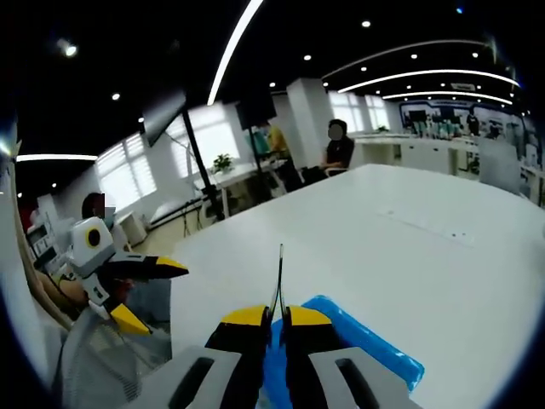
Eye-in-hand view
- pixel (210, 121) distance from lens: 3.57 m.
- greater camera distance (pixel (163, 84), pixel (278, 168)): Pixel (278, 168).
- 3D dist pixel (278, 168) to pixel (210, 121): 2.55 m.
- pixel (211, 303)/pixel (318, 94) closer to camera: Pixel (211, 303).
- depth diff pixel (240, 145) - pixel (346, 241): 3.62 m.
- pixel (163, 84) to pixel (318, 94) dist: 3.76 m.
